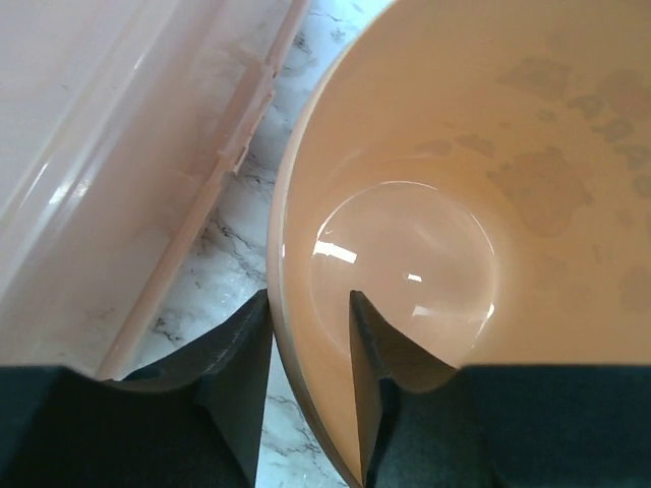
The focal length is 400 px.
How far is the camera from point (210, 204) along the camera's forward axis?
0.834ft

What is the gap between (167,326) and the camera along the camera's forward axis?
0.339 meters

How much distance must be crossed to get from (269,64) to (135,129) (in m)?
0.134

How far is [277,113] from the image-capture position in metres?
0.390

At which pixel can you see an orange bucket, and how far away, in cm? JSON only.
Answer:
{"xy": [407, 245], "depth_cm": 24.8}

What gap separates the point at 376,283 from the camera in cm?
24.2

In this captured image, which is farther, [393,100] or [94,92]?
[393,100]

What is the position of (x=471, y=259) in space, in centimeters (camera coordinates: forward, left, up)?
(25.5, -9.1, -0.7)

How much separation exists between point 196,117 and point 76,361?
0.438ft

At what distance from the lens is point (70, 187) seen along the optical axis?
14.7cm

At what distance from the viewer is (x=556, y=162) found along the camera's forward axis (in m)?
0.216

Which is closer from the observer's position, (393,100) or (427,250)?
(393,100)

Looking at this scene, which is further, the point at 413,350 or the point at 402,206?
the point at 402,206

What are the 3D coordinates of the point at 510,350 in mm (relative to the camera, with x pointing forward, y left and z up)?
(235, -108, -60)

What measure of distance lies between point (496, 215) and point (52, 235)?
233mm

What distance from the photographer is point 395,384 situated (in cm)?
6.4

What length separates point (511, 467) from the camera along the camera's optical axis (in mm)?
29

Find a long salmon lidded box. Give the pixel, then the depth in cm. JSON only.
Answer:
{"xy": [92, 153], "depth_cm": 15.0}

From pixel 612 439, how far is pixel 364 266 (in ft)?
0.690
